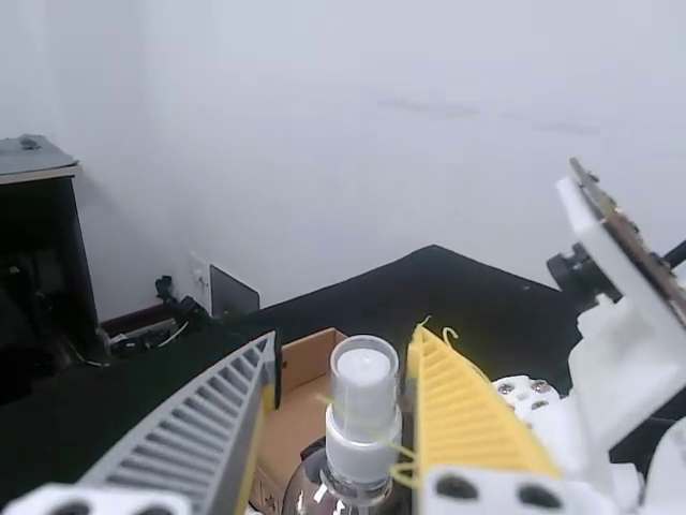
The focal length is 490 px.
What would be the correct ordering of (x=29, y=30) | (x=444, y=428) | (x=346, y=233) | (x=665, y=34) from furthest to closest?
(x=29, y=30)
(x=346, y=233)
(x=665, y=34)
(x=444, y=428)

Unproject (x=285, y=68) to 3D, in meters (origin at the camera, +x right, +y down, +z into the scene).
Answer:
(-0.092, -0.372, 0.986)

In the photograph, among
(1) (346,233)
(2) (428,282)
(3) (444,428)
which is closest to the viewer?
(3) (444,428)

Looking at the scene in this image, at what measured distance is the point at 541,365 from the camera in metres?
0.548

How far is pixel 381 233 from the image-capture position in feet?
3.072

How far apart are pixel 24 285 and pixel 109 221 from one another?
31.2 centimetres

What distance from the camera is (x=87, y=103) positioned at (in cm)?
145.6

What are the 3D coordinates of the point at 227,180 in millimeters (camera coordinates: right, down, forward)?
(-269, -185, 1261)

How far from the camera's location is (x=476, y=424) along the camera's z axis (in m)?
0.092

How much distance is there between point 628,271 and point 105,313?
1.799 meters

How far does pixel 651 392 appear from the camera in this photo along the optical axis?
10.2cm

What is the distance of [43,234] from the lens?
1487 mm

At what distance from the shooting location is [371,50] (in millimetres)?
827

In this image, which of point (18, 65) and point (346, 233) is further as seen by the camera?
point (18, 65)

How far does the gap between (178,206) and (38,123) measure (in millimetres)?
472

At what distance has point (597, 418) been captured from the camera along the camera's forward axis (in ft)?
0.385

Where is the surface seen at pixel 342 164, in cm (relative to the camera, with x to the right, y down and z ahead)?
(2.2, -17.2, 95.5)

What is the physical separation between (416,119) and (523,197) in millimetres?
218

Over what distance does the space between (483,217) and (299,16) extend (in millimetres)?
512

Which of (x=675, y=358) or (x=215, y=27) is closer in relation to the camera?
(x=675, y=358)

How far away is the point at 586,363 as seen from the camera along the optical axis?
134mm

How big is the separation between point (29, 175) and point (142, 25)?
0.514 metres

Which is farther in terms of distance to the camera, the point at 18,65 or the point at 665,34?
the point at 18,65
